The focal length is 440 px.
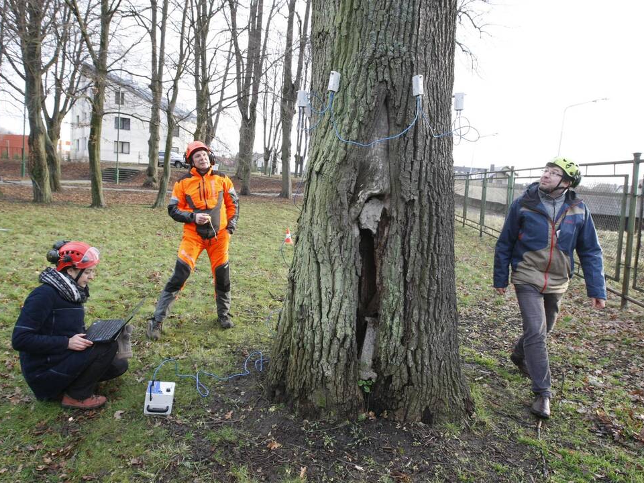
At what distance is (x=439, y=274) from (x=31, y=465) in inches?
109

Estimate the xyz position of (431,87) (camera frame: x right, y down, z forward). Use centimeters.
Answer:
(73, -103, 297)

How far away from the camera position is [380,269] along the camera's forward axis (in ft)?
9.75

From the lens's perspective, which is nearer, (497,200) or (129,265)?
(129,265)

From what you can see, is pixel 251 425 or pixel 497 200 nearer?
pixel 251 425

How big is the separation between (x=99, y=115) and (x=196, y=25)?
483 centimetres

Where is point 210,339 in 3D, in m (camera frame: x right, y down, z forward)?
(-1.10, 0.96, 4.38)

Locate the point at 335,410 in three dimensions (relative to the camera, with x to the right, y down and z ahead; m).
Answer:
(0.09, 1.13, 2.97)

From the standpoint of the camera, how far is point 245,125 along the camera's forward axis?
2077cm

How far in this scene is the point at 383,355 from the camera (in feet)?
9.79

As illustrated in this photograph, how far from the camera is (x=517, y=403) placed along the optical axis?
3391mm

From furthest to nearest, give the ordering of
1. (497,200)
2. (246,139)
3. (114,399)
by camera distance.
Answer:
(246,139), (497,200), (114,399)

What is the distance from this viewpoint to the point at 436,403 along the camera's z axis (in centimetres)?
301

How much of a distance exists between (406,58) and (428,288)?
1510 mm

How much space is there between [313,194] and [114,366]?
6.46 feet

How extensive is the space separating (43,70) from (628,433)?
15950 millimetres

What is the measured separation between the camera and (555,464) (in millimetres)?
2720

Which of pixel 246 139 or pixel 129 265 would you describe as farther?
pixel 246 139

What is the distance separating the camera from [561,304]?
6.13m

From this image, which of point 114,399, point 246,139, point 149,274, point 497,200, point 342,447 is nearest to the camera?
point 342,447

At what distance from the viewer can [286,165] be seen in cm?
2149

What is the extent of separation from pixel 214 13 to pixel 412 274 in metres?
14.7

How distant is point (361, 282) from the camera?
3043mm
